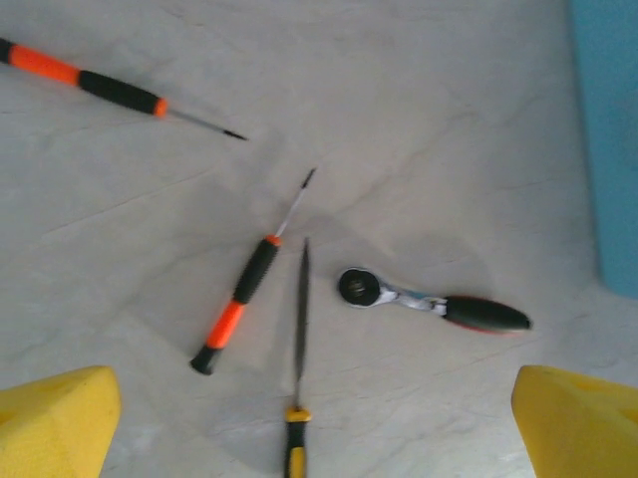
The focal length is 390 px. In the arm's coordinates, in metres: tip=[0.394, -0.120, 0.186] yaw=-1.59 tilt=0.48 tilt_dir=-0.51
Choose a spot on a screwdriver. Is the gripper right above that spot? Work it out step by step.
Screwdriver: pixel (110, 89)
Going straight down, the gripper lands at: (255, 288)
Offset right in the picture ≈ -0.080 m
Offset up in the picture ≈ 0.116 m
Picture right, in the arm's axes = (cos(yaw), sin(yaw)) = (cos(-1.59), sin(-1.59)) = (-0.019, -1.000)
Picture up, in the arm's axes = (-sin(yaw), cos(yaw)) = (1.000, -0.019)
Move = offset right * picture right + offset up * picture up = -0.080 * (-0.019, -1.000) + 0.116 * (1.000, -0.019) = (0.118, 0.078) m
Target = tip + move = (0.394, -0.120) + (0.118, 0.078) = (0.512, -0.042) m
Length of the move = sqrt(0.118^2 + 0.078^2) = 0.141 m
Lined up (within 0.02 m)? 0.141 >= 0.02, so no
